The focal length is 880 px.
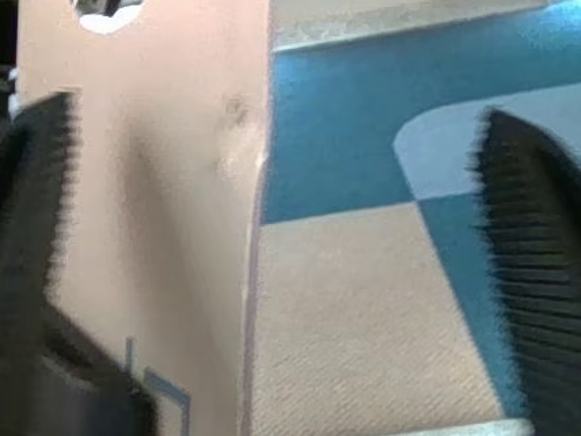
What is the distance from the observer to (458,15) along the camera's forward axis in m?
2.748

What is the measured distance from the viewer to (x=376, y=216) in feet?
6.155

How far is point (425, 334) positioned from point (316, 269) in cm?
31.1

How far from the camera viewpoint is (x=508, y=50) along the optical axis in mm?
2450

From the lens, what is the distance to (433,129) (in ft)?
7.031

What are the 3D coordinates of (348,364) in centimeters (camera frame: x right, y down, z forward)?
(9.1, 24.5, 151.2)

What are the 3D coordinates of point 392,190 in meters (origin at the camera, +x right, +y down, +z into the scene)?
(0.215, -0.061, 1.943)

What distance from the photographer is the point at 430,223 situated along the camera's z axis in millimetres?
1814

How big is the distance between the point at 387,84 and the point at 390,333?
1034 millimetres

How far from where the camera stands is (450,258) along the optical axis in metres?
1.704

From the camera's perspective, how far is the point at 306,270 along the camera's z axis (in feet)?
5.804

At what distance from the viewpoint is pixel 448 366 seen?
145.8 cm

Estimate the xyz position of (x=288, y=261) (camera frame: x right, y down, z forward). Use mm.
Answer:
(-11, 86, 1809)

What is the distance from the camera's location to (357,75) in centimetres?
251.6
